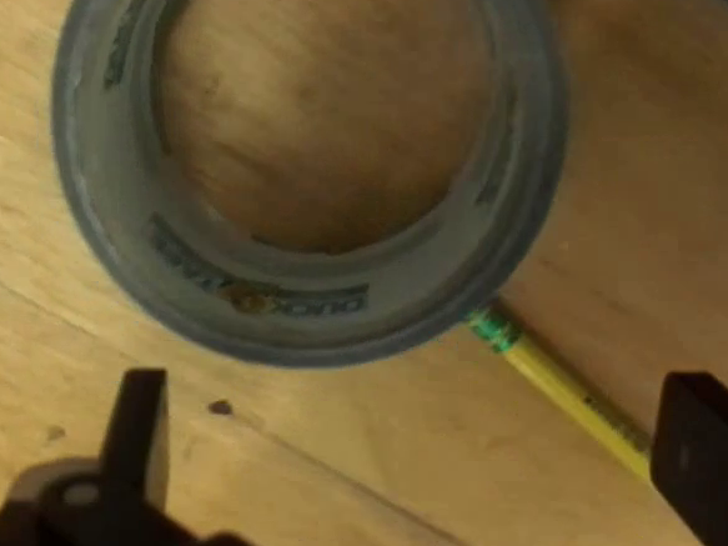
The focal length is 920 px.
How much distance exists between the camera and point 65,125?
15.9cm

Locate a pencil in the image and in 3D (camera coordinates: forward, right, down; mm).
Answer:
[571,389], at (224, 48, 27)

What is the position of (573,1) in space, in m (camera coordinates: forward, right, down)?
(0.197, 0.042, -0.056)

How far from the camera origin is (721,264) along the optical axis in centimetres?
21.8

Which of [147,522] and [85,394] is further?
[85,394]

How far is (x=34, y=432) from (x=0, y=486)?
22mm

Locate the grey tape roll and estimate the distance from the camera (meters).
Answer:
(90, 134), 0.164 meters

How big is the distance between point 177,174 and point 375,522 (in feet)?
0.357

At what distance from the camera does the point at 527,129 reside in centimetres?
16.0

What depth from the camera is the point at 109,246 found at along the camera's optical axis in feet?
0.549

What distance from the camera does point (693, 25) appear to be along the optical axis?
198 mm

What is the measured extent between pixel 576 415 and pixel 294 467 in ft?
0.239

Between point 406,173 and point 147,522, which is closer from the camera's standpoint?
point 147,522

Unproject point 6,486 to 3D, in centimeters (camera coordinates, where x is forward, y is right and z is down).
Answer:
(24.9, -10.1, 6.1)

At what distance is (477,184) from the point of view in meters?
0.191

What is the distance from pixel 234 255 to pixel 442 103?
5.7 cm

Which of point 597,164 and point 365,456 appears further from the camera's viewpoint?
point 365,456

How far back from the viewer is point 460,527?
248mm

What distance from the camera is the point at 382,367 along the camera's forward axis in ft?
0.757
